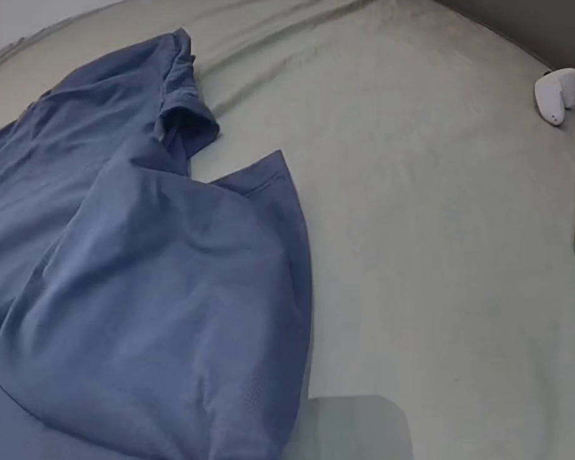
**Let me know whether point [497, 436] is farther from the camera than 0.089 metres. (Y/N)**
Y

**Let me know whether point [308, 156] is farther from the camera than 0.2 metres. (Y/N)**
Y

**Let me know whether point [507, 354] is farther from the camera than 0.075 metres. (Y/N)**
Y

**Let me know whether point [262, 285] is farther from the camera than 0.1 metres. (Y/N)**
Y

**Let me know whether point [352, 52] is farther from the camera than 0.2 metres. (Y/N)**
Y

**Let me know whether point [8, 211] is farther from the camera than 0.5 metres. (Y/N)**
N

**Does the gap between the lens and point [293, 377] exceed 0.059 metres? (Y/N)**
Y

